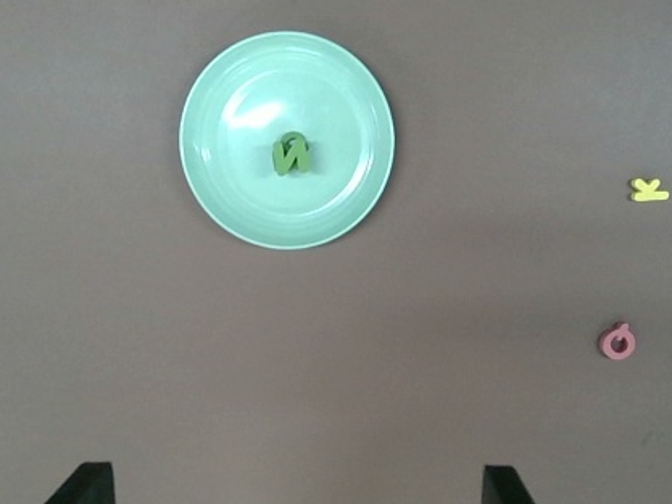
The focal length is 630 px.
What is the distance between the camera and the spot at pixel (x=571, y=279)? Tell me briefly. I'd say 62.8 cm.
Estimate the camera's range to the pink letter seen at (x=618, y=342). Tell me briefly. Around 63.5 cm.
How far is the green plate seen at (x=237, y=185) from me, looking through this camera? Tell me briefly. 61.1 cm from the camera.
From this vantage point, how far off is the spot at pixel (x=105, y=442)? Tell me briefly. Its depth is about 66.1 cm.
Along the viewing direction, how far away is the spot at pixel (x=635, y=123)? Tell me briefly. Looks like 60.3 cm.
